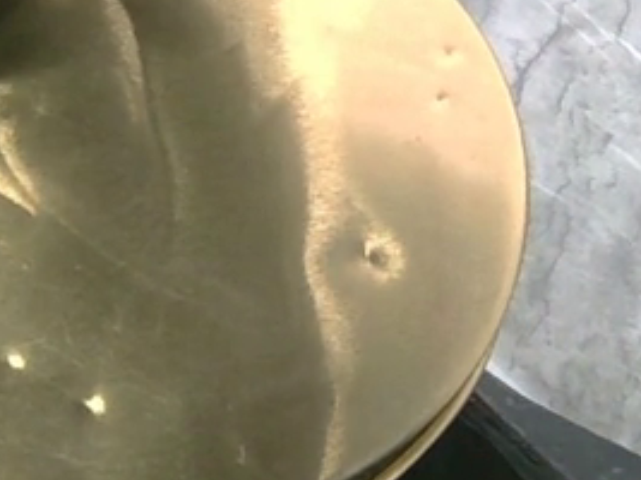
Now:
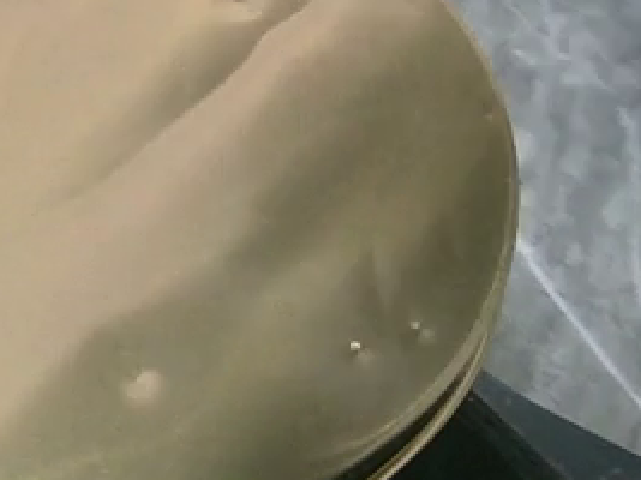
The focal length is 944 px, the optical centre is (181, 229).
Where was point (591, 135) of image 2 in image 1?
hidden
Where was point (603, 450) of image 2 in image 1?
on the gripper
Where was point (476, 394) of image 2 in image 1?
on the gripper
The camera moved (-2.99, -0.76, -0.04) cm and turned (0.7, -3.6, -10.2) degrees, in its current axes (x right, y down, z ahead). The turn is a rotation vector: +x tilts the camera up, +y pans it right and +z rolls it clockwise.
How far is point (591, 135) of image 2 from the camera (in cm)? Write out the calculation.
Match in image 1: hidden, so can't triangulate
Estimated depth ~ 18.6 cm
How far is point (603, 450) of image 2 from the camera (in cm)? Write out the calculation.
Match in image 1: it moves with the camera, so can't triangulate
Estimated depth ~ 9.4 cm
